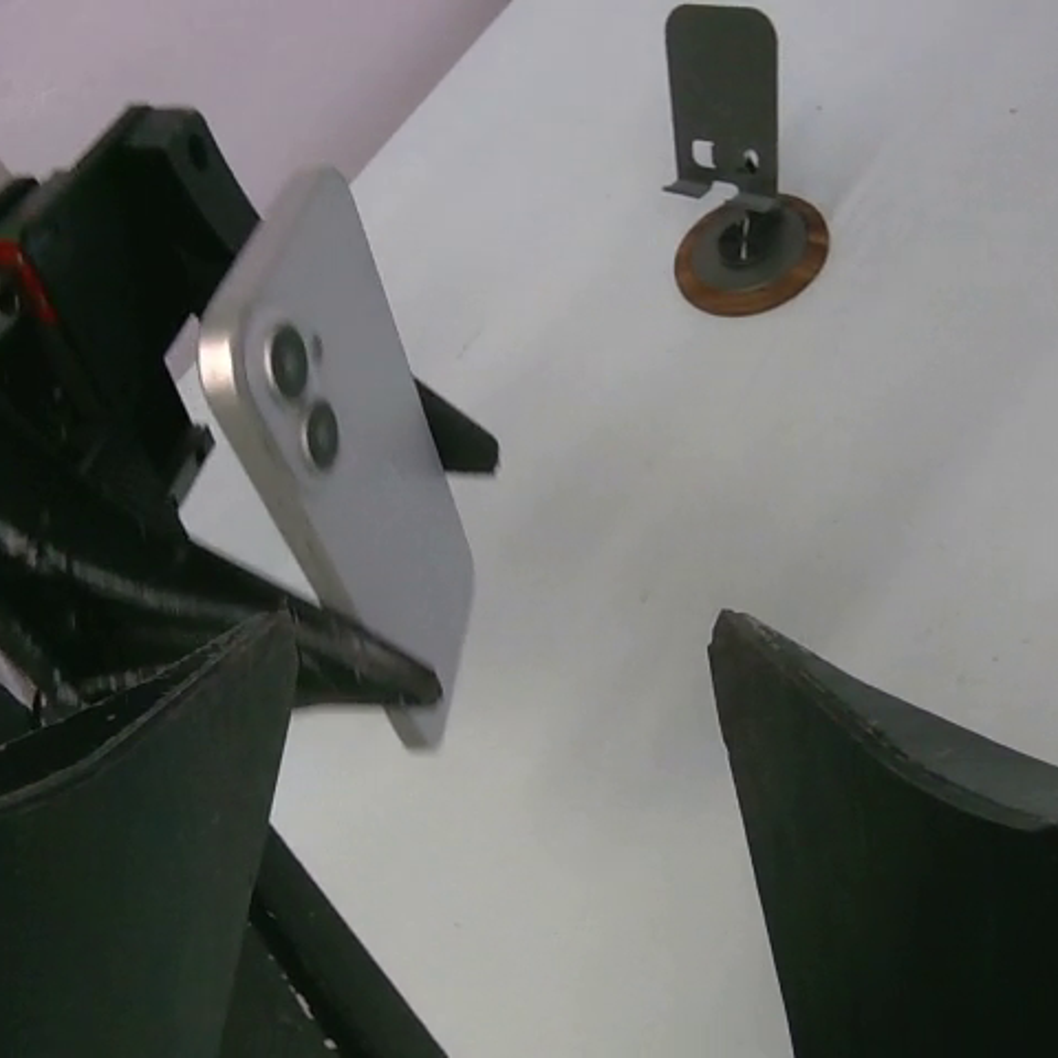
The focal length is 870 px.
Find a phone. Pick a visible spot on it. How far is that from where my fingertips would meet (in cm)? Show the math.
Where the fingertips would meet: pixel (501, 633), depth ≈ 14.9 cm
Phone: pixel (305, 364), depth ≈ 16.9 cm
Forward = object depth - fingertip depth = 16.9 - 14.9 = 2.0 cm
Right of the fingertips ≈ -3.9 cm
Down from the fingertips ≈ -5.0 cm
Total distance = √(forward² + right² + down²) = √(2.0² + (-3.9)² + (-5.0)²) = 6.6 cm
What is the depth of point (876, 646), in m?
0.40
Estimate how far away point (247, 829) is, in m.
0.12
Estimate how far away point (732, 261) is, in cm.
52.6
